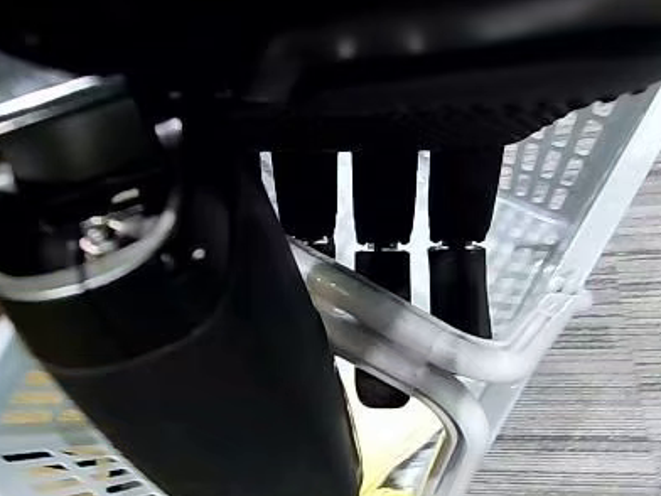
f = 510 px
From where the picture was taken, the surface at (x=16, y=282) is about 0.055 m away.
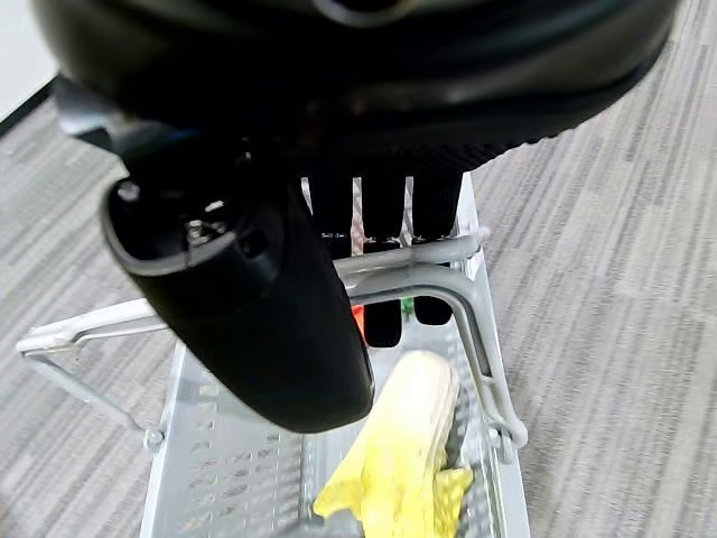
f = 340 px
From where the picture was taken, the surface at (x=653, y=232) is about 0.622 m away.
